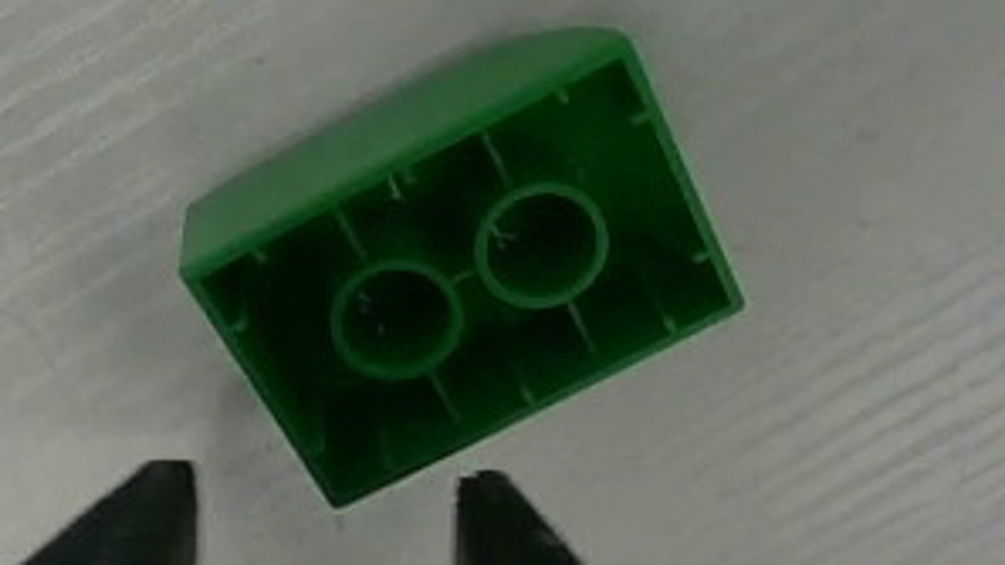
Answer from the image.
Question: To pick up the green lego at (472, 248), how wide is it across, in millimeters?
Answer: 48

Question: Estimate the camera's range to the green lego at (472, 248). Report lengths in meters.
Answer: 0.128

